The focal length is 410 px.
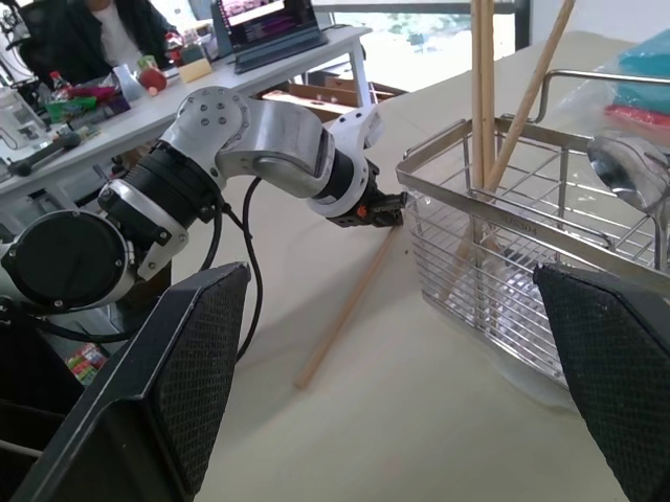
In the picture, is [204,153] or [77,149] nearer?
[204,153]

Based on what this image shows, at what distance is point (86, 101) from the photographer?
4.173 ft

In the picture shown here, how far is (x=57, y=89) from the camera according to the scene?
1406mm

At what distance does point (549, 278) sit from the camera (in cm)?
9.6

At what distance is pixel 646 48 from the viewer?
0.49 metres

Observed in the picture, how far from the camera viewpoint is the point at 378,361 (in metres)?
0.33

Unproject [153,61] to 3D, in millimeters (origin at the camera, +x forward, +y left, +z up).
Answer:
(1409, 607, 654)

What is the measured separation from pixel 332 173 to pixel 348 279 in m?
0.12

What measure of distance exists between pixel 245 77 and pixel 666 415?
127.5 cm

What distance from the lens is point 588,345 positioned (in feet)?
0.26

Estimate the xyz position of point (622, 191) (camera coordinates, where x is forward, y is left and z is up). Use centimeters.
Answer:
(19.1, -13.7, 2.7)

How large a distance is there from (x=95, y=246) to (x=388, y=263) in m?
0.26

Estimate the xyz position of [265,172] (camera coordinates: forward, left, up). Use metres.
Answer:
(0.308, 0.048, 0.059)

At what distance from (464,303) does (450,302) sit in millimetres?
13

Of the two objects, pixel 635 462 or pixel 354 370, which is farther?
pixel 354 370

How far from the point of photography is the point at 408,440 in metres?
0.27

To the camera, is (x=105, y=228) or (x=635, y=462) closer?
(x=635, y=462)

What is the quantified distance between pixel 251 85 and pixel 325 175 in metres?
0.95

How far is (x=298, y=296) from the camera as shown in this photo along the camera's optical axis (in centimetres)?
41.1

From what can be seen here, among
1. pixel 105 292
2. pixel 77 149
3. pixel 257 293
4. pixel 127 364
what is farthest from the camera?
pixel 77 149

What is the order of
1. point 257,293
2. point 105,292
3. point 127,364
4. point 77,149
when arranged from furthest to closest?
1. point 77,149
2. point 257,293
3. point 105,292
4. point 127,364

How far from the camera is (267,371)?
0.35 metres
